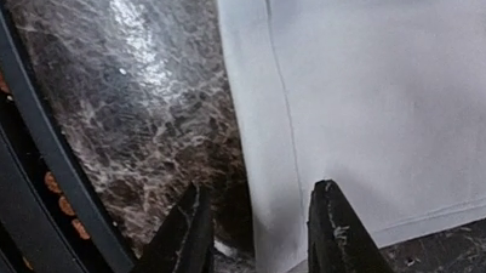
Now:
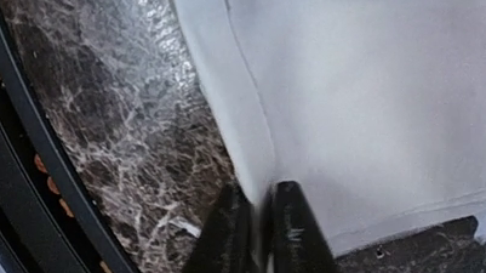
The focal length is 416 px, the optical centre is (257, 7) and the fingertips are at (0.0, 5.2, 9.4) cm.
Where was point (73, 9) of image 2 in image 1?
[96, 15]
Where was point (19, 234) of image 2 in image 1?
[29, 261]
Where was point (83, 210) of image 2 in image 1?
[100, 231]
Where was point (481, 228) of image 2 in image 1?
out of view
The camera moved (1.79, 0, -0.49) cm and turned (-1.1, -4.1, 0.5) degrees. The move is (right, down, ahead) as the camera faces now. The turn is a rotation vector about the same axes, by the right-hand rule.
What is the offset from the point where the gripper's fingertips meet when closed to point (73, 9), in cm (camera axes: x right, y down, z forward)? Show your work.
Match in image 1: (96, 15)
Lens distortion: too large to triangulate
Depth by eye ≈ 10.8 cm
Right of the camera ≈ -5.1 cm
Down from the camera ≈ 0.0 cm
Offset = (right, down, depth) − fingertips = (-5.1, 0.0, 10.8) − (0.0, 5.2, 9.4) = (-5.1, -5.2, 1.4) cm
Would the fingertips close on that exact spot? no
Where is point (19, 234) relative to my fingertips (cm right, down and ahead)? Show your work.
Match in image 1: (29, 261)
Lens distortion: too large to triangulate
Depth by eye ≈ 11.7 cm
Right of the camera ≈ -8.5 cm
Down from the camera ≈ 8.1 cm
Offset = (right, down, depth) − fingertips = (-8.5, 8.1, 11.7) − (0.0, 5.2, 9.4) = (-8.5, 2.9, 2.3) cm
Would the fingertips close on that exact spot? no
